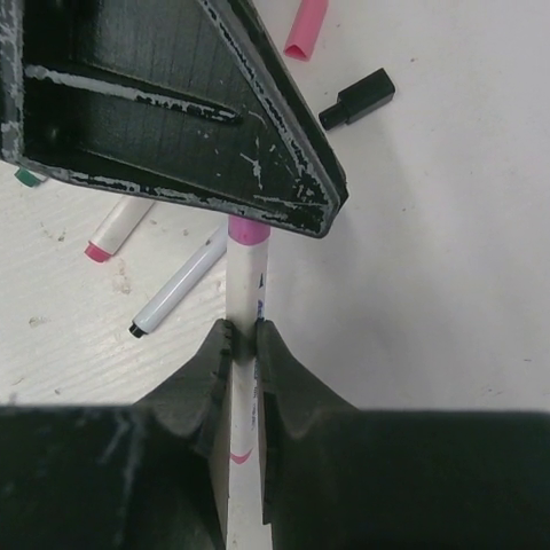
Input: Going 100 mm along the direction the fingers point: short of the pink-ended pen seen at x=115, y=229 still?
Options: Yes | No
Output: No
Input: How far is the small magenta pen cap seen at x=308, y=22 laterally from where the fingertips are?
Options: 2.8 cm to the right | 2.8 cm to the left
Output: 2.8 cm to the right
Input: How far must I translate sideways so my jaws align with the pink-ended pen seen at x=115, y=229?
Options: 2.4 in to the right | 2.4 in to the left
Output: 2.4 in to the left
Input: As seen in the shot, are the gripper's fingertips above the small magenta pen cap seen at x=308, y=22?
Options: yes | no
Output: no
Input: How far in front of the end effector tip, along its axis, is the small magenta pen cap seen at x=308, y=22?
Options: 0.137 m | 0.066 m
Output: 0.137 m
